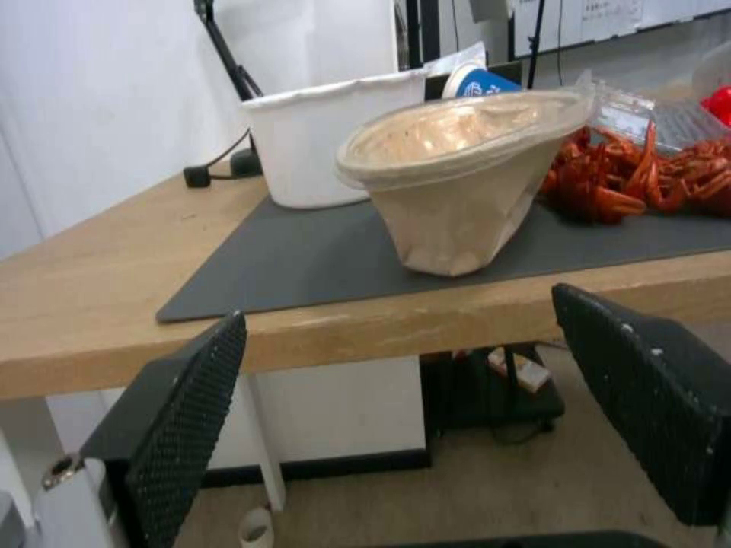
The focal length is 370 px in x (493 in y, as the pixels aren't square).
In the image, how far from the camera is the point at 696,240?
216 millimetres

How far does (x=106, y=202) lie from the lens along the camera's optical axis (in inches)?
34.76

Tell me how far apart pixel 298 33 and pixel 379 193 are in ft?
2.17

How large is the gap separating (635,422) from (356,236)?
0.809ft

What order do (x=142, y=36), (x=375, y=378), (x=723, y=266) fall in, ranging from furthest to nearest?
(x=375, y=378) → (x=142, y=36) → (x=723, y=266)

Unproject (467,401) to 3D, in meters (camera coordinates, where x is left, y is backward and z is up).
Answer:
(-0.320, -1.143, -0.289)

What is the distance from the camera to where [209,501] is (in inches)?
43.03

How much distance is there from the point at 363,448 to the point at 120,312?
90.4 centimetres

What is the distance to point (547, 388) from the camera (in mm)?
1142

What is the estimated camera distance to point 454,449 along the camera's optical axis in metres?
1.10

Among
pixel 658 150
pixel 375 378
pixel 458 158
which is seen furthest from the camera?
pixel 375 378

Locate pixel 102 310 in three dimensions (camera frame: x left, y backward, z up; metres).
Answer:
(0.201, -0.281, -0.019)

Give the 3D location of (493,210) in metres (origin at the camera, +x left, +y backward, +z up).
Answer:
(-0.068, -0.196, 0.027)

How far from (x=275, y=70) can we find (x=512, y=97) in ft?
1.98

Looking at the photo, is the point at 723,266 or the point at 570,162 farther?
the point at 570,162

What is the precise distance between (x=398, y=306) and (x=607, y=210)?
0.498ft

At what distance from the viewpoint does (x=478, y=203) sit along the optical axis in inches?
7.48

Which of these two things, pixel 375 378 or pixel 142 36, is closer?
pixel 142 36

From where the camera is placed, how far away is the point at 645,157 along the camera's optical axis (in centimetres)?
24.4

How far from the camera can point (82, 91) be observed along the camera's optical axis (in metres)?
0.81

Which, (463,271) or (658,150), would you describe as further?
(658,150)

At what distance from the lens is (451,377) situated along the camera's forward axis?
3.924 feet

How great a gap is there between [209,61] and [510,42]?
211.1 centimetres
